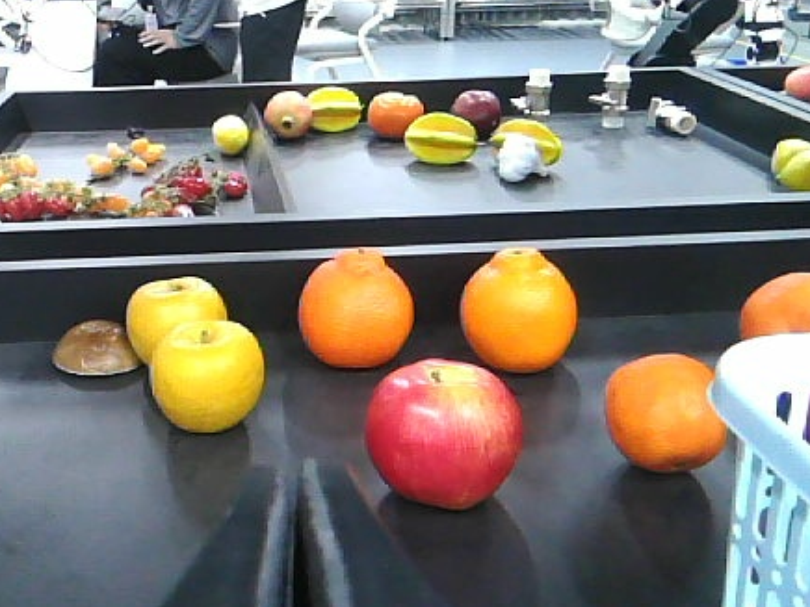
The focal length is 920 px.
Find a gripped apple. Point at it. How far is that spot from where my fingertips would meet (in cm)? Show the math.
Where the fingertips would meet: at (289, 519), depth ~ 12.0 cm
Gripped apple: at (444, 433), depth ~ 54.7 cm
Forward = object depth - fingertip depth = 54.7 - 12.0 = 42.7 cm
Right of the fingertips ~ 9.3 cm
Down from the fingertips ~ 5.6 cm
Distance = sqrt(forward**2 + right**2 + down**2) = sqrt(42.7**2 + 9.3**2 + 5.6**2) = 44.1 cm
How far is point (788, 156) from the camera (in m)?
1.216
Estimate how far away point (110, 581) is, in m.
0.525
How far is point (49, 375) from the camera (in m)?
0.769
